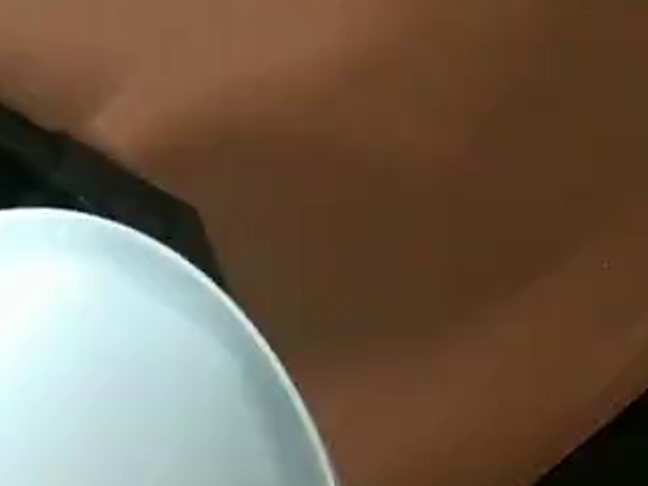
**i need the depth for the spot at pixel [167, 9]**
Depth: 11.0 inches.

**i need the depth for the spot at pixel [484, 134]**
Depth: 14.0 inches.

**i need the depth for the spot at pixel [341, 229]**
Depth: 14.3 inches.

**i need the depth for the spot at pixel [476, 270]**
Depth: 16.2 inches.

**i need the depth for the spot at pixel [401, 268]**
Depth: 15.4 inches.

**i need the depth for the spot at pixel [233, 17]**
Depth: 11.3 inches.

